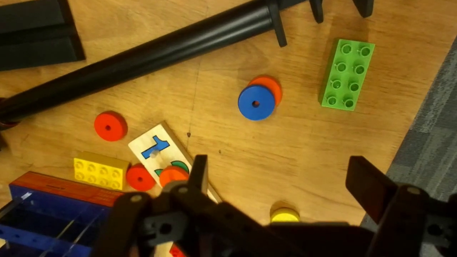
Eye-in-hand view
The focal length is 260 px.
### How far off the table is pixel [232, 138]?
0.000 metres

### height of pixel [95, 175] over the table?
0.023 metres

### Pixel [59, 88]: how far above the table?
0.027 metres

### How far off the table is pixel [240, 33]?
0.037 metres

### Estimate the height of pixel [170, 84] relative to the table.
0.000 metres

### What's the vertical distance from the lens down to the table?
0.271 metres

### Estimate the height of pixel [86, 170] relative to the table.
0.022 metres

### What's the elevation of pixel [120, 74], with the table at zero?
0.031 metres

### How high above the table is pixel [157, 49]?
0.032 metres

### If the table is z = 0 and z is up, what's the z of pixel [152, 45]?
0.030 metres

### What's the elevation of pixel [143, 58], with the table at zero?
0.032 metres

